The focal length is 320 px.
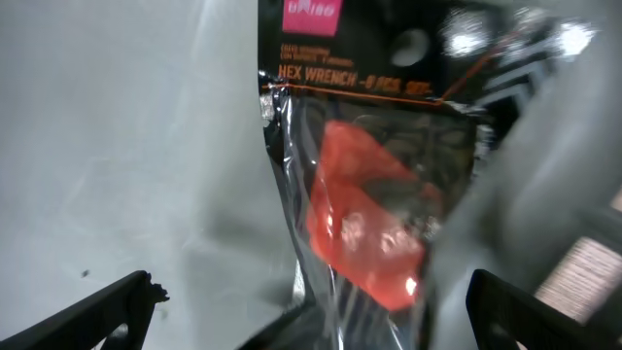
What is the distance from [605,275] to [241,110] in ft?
0.389

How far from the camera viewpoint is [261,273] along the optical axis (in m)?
0.122

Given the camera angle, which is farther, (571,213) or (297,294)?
(297,294)

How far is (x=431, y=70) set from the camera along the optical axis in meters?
0.090

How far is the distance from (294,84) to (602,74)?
0.087 meters

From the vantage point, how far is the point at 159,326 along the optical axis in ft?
0.437

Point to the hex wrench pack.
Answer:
[364,224]

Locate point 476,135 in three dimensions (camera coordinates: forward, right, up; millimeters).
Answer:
(98, 52, 13)

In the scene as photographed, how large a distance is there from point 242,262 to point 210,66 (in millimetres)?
72

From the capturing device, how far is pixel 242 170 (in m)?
0.112

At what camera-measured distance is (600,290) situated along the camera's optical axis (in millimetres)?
87

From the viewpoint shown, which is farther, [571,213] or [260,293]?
[260,293]

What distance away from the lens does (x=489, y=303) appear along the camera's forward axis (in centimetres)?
8.4

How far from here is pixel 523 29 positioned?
8.7 cm

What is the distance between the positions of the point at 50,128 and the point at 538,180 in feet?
0.539

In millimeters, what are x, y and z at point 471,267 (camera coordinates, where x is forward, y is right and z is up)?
(112, 57, -33)

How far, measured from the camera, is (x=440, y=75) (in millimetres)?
90
